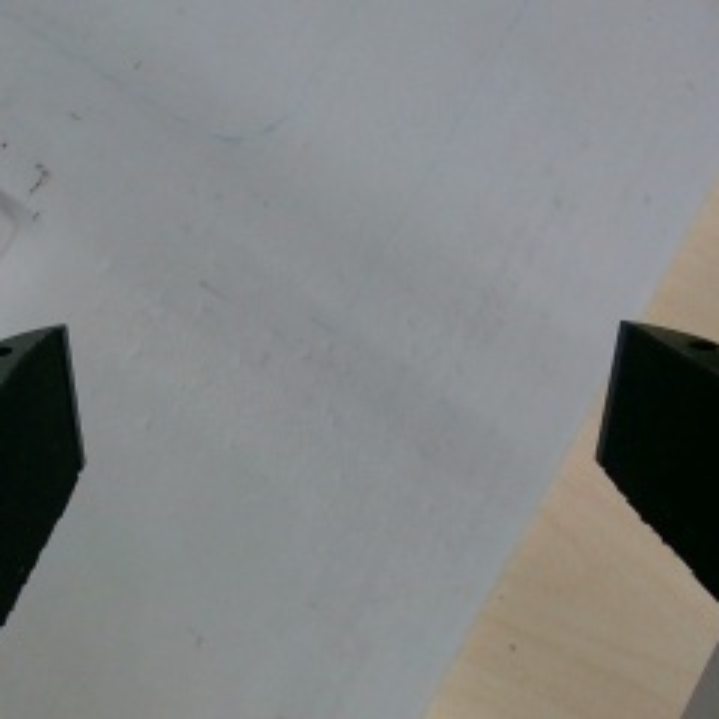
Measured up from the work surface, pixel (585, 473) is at 0.000 meters.
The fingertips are 0.194 meters off the work surface.
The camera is 0.306 meters above the work surface.
